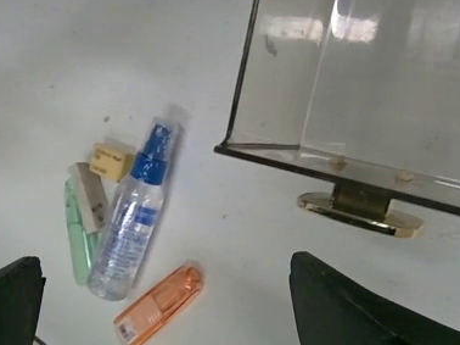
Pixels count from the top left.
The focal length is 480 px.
From the viewpoint of someone facing the lens, which side is the bottle at (133,218) on when compared to the gold handle, left or right?
A. right
B. left
A. right
If the arm slides the gold handle to the left in the image, does that move it away from or toward the bottle at (133,218)?
A. away from
B. toward
B. toward
Suppose the bottle at (133,218) and the gold handle traded spots. Would the bottle at (133,218) then be farther from the camera than the gold handle?
A. no
B. yes
A. no
Which would a lidar pulse from the camera bounce back from later: the gold handle or the bottle at (133,218)?
A. the bottle
B. the gold handle
A. the bottle
Panning which way, right or left, would be sensible if you want the orange case at (158,305) centred in the shot?
A. left
B. right
A. left
